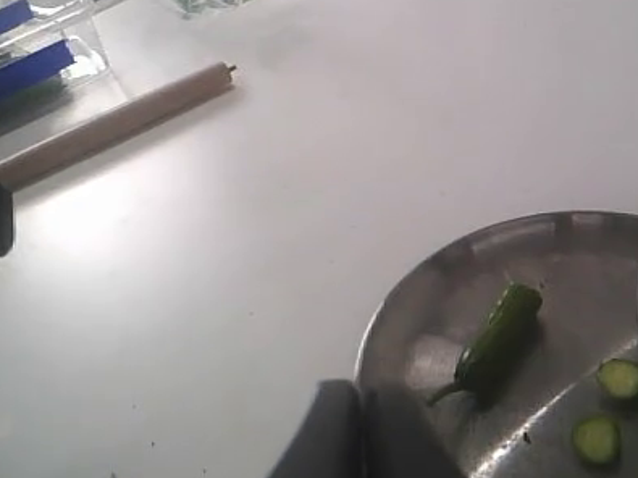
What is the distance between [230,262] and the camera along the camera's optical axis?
621 mm

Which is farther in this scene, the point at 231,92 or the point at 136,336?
the point at 231,92

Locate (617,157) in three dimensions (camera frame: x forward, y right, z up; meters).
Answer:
(0.613, 0.233, 0.064)

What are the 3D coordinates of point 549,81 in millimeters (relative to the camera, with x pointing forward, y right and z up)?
(715, 210, 143)

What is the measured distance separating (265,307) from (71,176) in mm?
298

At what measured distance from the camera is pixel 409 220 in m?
0.61

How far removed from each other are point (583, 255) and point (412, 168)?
0.594 ft

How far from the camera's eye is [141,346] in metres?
0.57

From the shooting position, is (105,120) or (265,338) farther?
(105,120)

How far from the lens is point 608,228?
20.86 inches

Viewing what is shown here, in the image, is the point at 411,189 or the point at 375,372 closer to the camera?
the point at 375,372

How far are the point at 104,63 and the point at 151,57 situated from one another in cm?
5.5

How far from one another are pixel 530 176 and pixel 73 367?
1.210 ft

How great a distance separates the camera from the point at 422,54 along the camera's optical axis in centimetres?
80.5

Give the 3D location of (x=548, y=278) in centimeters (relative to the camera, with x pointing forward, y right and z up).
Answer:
(52.1, 15.1, -2.6)

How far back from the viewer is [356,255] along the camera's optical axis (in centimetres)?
59.6

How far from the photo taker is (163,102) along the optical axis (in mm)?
815

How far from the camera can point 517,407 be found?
457mm

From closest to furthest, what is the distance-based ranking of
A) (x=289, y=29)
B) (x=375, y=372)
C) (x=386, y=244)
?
(x=375, y=372) < (x=386, y=244) < (x=289, y=29)

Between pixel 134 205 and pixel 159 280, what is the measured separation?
0.369ft

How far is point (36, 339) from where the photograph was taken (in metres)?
0.60

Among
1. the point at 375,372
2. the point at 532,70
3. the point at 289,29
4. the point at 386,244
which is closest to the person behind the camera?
the point at 375,372

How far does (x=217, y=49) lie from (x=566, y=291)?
1.805 feet
